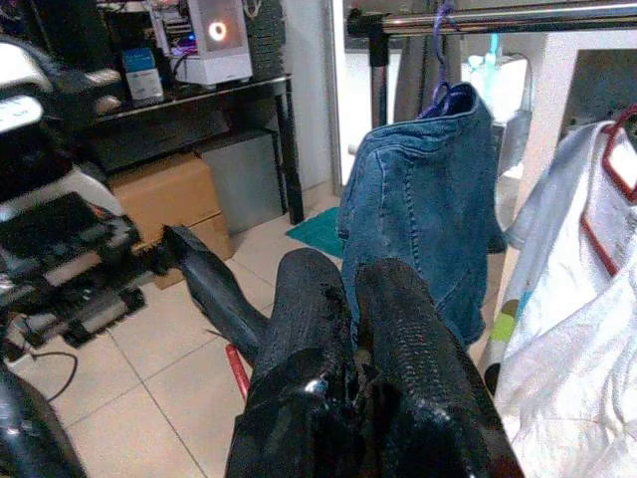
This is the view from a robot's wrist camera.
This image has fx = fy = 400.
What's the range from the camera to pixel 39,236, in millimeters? 167 millimeters or so.
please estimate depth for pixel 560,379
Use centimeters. Depth: 34.4 centimeters.
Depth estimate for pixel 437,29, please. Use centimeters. I'd say 38.8 centimeters.
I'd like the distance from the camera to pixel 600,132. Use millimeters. It's 378 millimeters away.
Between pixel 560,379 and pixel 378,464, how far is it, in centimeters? My estimate is 35.4 centimeters.
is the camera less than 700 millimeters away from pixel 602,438 yes
